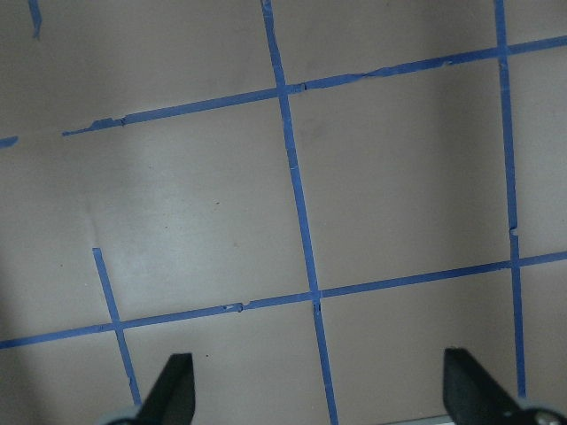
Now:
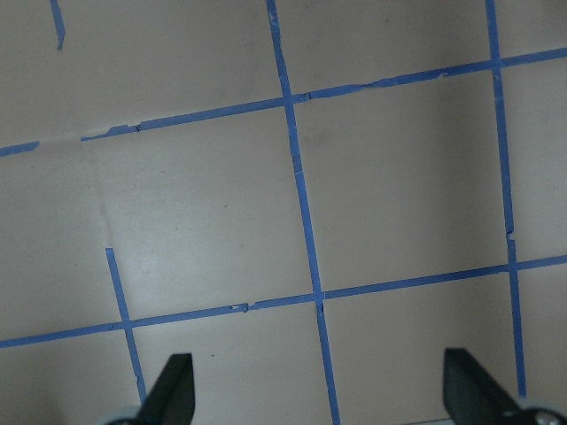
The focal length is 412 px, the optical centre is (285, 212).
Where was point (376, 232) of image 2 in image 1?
[374, 229]
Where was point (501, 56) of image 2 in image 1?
[508, 43]
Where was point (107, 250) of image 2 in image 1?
[94, 249]
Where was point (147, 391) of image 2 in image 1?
[144, 391]
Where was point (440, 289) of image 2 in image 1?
[441, 286]
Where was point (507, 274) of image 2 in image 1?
[509, 270]
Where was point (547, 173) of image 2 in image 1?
[554, 167]
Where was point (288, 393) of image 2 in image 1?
[285, 392]
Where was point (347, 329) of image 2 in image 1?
[345, 328]
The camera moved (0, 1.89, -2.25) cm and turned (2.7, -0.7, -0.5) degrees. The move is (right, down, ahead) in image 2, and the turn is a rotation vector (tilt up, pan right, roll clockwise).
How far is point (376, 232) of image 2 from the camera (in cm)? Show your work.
In image 1: (374, 229)
Lens distortion: small
Corrected for the turn = (374, 229) rotated by (-2.7, 0.7, 0.5) degrees = (379, 249)
Parallax in y = 249 - 232 = 17 px
Pixels from centre = 249 - 212 = 37 px
Depth = (focal length × move down - pixels from centre × move ahead) / parallax = (412 × 1.89 - 37 × (-2.25)) / 17 = (778.68 - (-83.25)) / 17 = 861.93 / 17 = 50.7 cm
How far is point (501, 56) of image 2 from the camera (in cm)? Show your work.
In image 1: (508, 43)
Lens distortion: small
Corrected for the turn = (508, 43) rotated by (-2.7, 0.7, 0.5) degrees = (512, 66)
Parallax in x = 512 - 501 = 11 px
Pixels from centre = 512 - 285 = 227 px
Depth = (focal length × move right - pixels from centre × move ahead) / parallax = (412 × 0 - 227 × (-2.25)) / 11 = (0 - (-510.75)) / 11 = 510.75 / 11 = 46.4 cm
